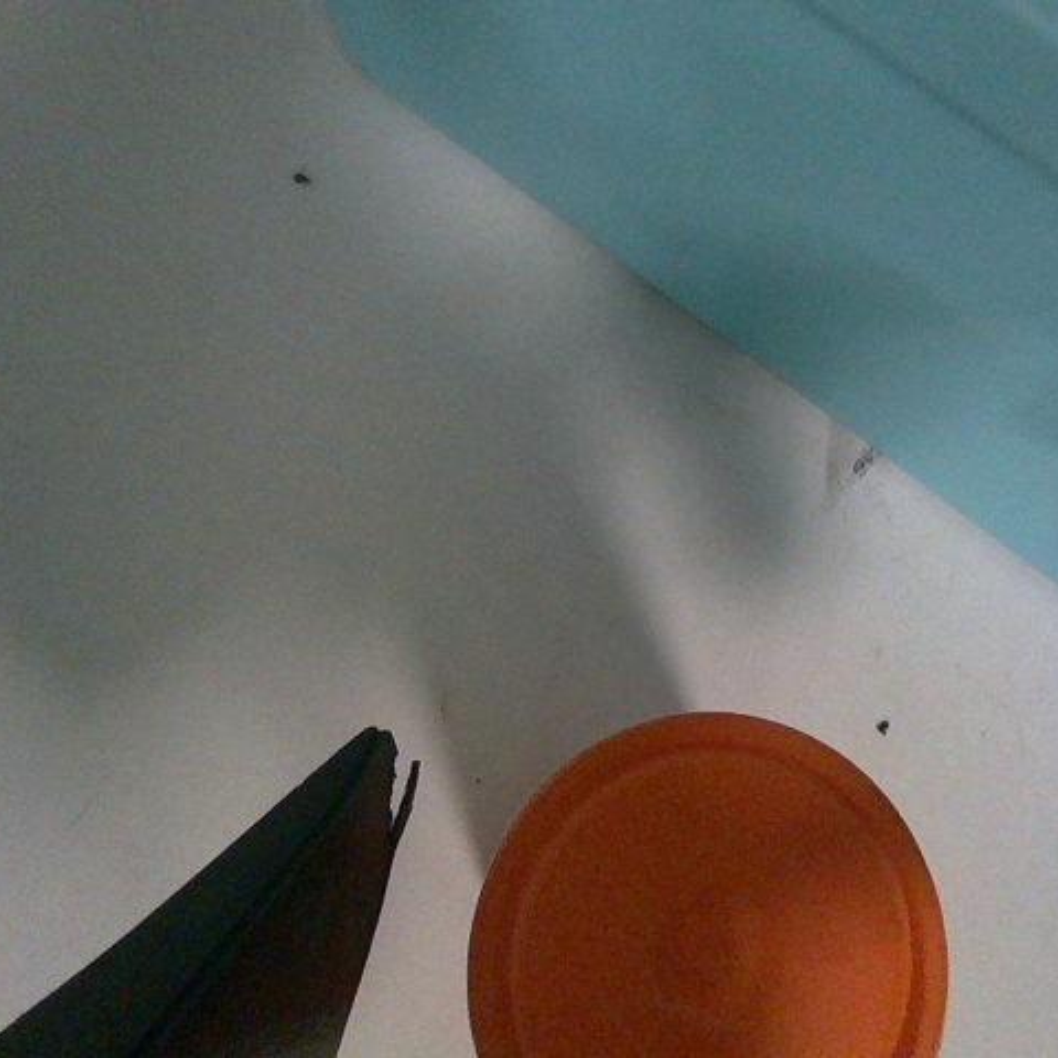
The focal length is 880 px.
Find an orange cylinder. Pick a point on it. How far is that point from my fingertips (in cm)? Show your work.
Where the fingertips would meet: at (713, 736), depth ≈ 10.0 cm
Orange cylinder: at (708, 904), depth ≈ 8.4 cm
Forward = object depth - fingertip depth = 8.4 - 10.0 = -1.6 cm
Right of the fingertips ≈ -0.2 cm
Down from the fingertips ≈ 1.3 cm
Straight-line distance = √(forward² + right² + down²) = √((-1.6)² + (-0.2)² + 1.3²) = 2.1 cm
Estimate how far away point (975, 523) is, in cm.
18.0
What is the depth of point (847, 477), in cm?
18.5
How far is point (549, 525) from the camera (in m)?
0.174
